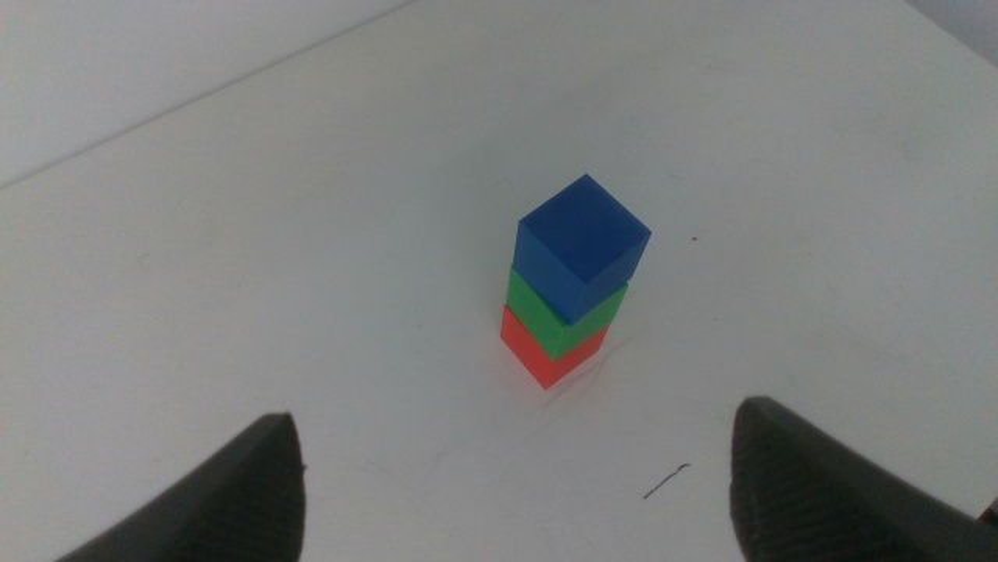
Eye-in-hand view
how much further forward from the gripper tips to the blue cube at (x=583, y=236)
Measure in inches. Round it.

Roughly 9 in ahead of the tips.

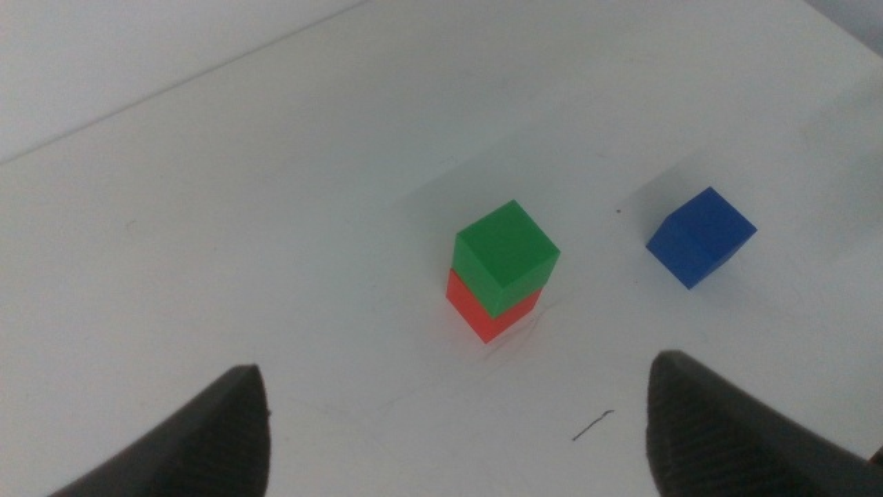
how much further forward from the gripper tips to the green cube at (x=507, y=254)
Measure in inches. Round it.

Roughly 11 in ahead of the tips.

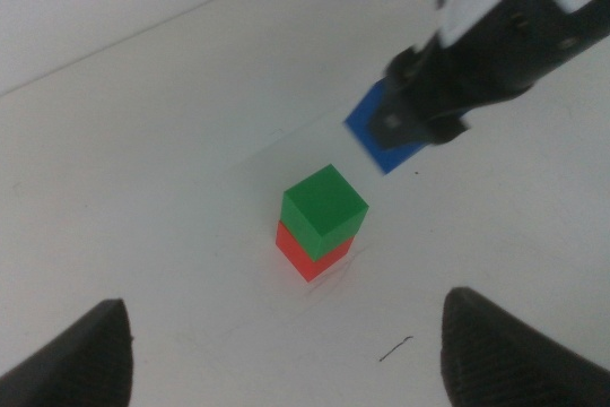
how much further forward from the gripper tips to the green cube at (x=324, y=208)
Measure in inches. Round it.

Roughly 10 in ahead of the tips.

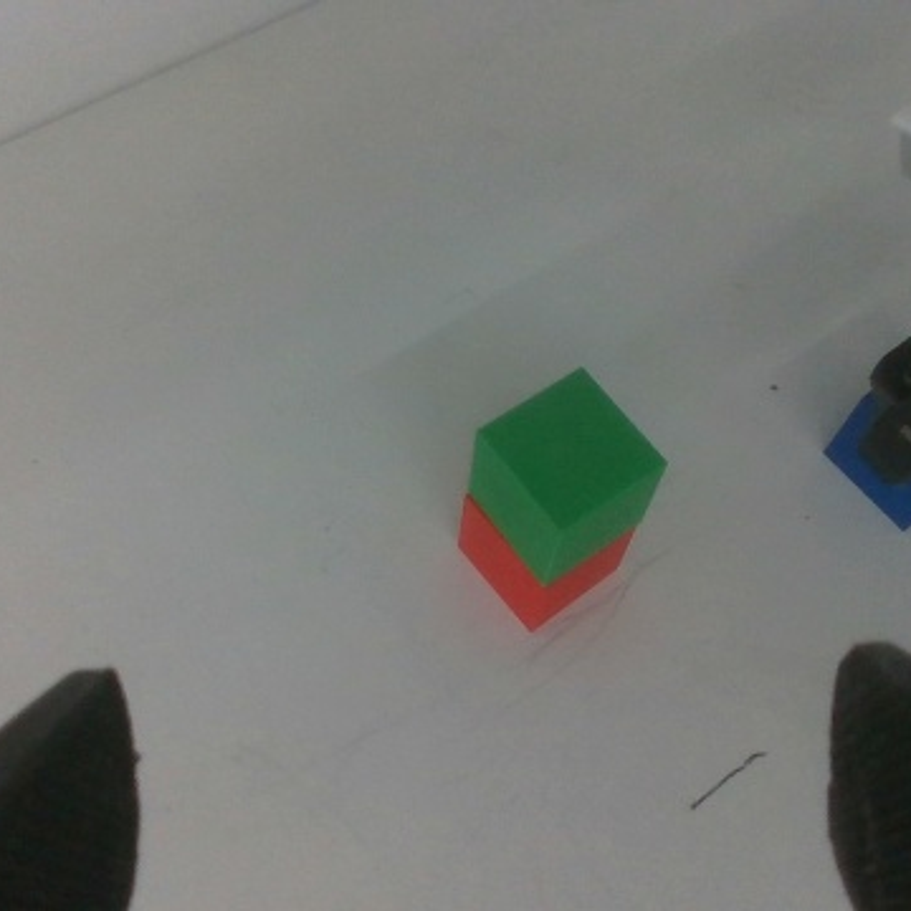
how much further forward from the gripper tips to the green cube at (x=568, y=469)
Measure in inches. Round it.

Roughly 10 in ahead of the tips.

